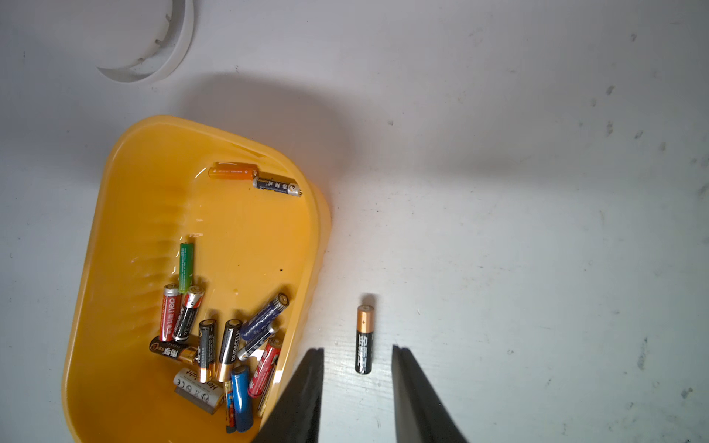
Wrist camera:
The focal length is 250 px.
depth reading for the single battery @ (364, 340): 193 mm
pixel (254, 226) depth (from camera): 219 mm
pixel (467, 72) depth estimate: 188 mm
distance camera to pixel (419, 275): 197 mm
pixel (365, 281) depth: 205 mm
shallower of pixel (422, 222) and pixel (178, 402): Pixel (422, 222)
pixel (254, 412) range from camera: 221 mm
